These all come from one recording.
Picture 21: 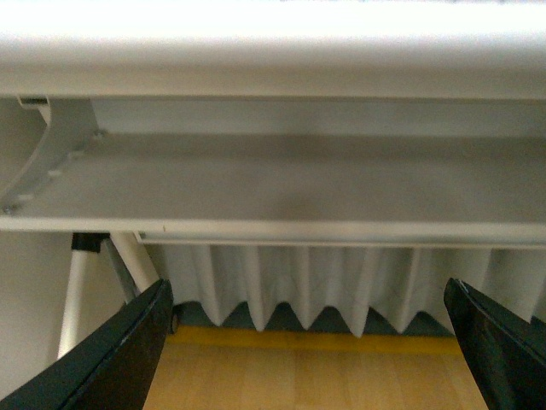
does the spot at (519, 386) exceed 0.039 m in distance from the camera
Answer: Yes.
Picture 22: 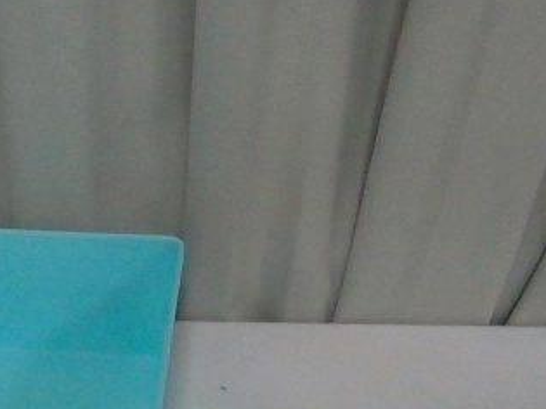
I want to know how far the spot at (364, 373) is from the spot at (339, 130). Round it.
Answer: About 0.18 m.
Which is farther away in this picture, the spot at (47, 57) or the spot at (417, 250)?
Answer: The spot at (417, 250).
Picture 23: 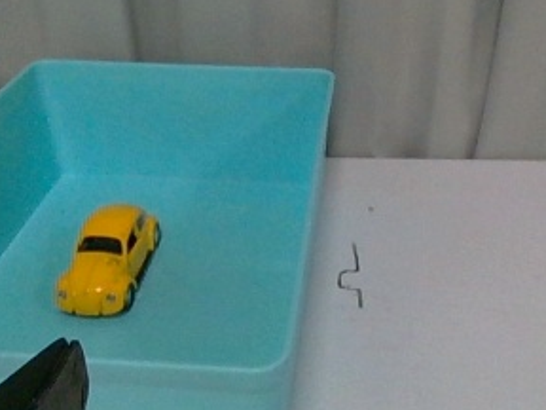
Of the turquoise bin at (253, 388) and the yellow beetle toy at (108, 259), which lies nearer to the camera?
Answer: The turquoise bin.
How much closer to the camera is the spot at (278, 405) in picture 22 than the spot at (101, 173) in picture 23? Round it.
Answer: 0.15 m.
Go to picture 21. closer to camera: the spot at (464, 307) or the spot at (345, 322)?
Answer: The spot at (464, 307).
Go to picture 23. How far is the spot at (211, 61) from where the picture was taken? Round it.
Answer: About 0.61 m.
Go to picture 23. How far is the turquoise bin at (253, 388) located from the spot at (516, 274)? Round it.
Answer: About 0.28 m.
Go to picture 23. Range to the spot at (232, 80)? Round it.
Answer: About 0.57 m.
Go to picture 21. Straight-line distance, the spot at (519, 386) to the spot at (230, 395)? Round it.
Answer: About 0.75 m.
